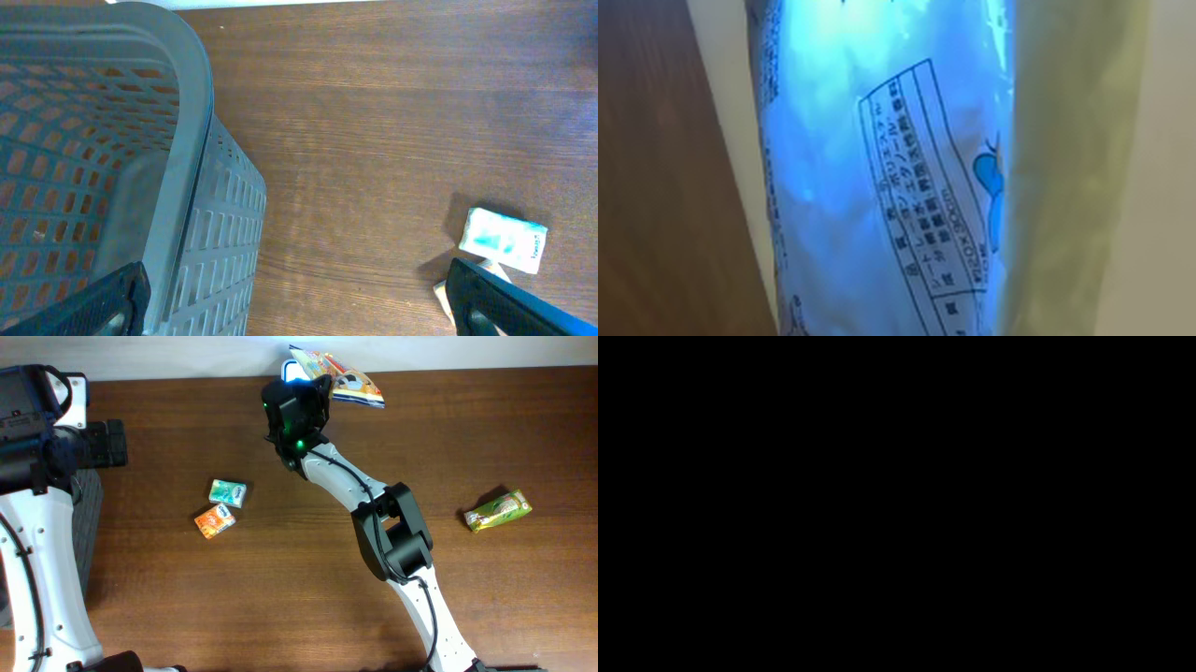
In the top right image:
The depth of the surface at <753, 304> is 47.8 cm.
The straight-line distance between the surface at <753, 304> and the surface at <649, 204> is 19.4 cm.
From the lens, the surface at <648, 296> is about 32.6 cm away.
